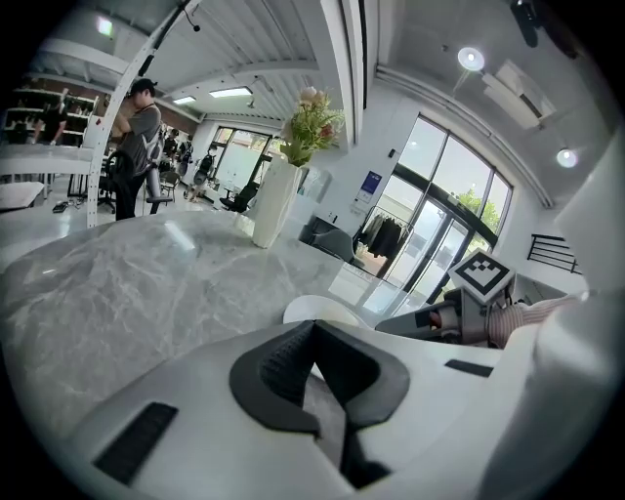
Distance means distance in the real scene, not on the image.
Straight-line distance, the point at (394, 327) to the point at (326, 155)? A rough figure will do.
3.6m

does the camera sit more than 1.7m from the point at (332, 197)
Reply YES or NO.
YES

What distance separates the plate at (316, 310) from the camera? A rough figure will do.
0.2m

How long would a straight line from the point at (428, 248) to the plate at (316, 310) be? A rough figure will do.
3.9m

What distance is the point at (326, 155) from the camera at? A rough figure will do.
3.0m

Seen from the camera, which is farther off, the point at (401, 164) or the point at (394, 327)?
the point at (401, 164)

